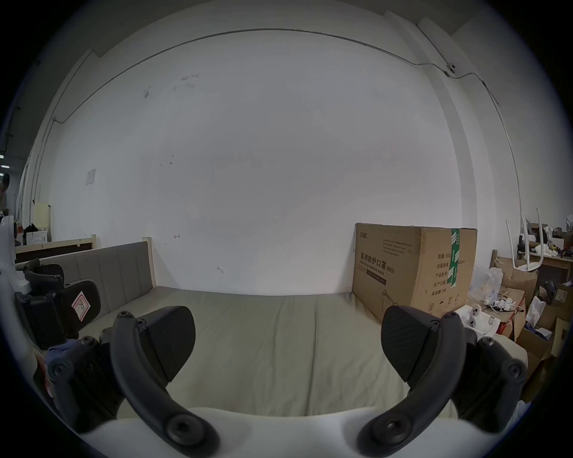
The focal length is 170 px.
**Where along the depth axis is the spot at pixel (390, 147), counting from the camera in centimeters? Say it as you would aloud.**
One hundred seven centimetres

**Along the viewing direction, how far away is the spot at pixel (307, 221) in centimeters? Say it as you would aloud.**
One hundred nine centimetres

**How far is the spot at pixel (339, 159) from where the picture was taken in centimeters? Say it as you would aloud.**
One hundred seven centimetres

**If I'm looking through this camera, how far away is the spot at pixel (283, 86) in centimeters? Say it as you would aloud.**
One hundred two centimetres

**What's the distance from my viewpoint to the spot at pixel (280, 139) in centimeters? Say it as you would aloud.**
One hundred five centimetres

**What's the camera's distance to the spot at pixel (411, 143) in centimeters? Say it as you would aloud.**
One hundred seven centimetres

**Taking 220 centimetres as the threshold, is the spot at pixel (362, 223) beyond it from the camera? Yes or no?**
No

